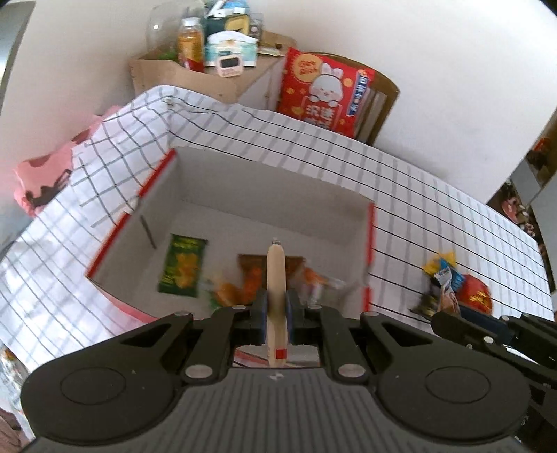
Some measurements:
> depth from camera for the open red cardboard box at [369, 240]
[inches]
The camera is 11.1 inches from the open red cardboard box at [369, 240].
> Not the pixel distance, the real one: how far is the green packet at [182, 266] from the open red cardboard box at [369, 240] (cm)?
Looks like 23.7 centimetres.
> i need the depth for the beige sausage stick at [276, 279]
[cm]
Looks like 13.6 centimetres.
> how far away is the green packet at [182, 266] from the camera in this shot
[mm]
The green packet at [182, 266] sits about 329 millimetres away.
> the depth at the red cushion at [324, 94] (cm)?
I'd estimate 90.4 centimetres.
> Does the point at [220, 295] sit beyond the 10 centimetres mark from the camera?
yes
